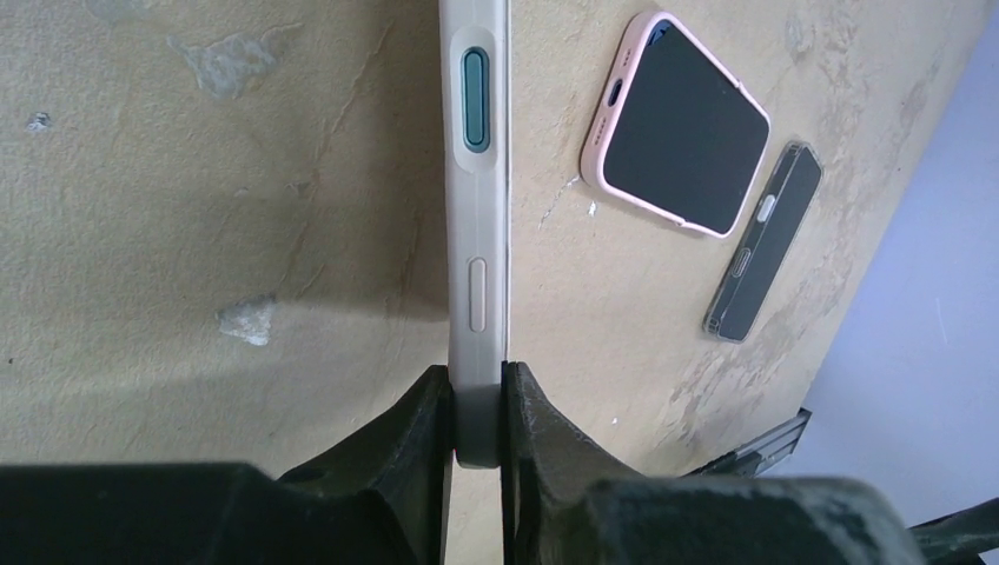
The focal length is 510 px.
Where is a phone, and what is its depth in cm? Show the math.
Pixel: (477, 178)
Endpoints: (447, 234), (509, 233)
Size in pixels = sqrt((509 - 447)^2 + (234 - 233)^2) = 62 px
Physical size: about 1.3 cm
Distance from the camera = focal length * physical size / size in pixels = 510 * 1.3 / 62 = 10.7 cm
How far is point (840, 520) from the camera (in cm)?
3.2
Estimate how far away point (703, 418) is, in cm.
45.9
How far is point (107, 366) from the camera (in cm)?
12.8
